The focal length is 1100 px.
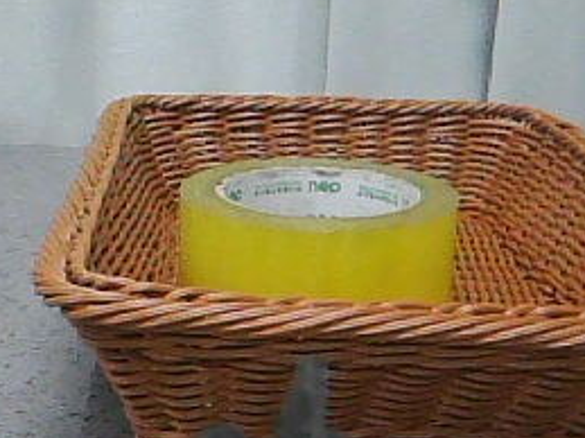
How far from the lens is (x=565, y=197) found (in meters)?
0.523

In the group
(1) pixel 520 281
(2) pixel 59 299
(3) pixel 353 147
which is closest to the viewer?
(2) pixel 59 299

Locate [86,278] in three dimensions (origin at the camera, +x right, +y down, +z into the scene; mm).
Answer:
(-58, 17, 309)

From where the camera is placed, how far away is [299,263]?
1.274 feet

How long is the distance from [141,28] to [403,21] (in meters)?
0.181

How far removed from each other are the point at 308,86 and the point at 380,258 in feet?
1.323

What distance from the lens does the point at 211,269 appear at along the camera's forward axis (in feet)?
1.336

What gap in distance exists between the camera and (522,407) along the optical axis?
32.6 centimetres

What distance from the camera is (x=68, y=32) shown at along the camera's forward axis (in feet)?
2.519

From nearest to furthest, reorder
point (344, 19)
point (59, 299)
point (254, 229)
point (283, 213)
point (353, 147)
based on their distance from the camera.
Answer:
point (59, 299) → point (254, 229) → point (283, 213) → point (353, 147) → point (344, 19)

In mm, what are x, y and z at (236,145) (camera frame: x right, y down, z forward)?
(-31, -40, 611)

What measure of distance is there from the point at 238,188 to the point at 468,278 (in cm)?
12.1

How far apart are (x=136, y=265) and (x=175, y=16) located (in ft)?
1.191

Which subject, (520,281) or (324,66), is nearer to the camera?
(520,281)

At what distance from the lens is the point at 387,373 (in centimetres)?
31.2

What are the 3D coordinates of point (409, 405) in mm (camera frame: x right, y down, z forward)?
(34, 55, 323)

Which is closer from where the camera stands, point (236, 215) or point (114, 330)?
point (114, 330)

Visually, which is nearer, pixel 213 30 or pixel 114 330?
pixel 114 330

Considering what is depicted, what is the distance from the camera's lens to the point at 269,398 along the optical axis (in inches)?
12.45

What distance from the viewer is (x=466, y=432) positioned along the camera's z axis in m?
0.335

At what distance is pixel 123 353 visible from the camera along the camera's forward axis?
0.312 metres

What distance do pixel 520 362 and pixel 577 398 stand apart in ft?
0.089
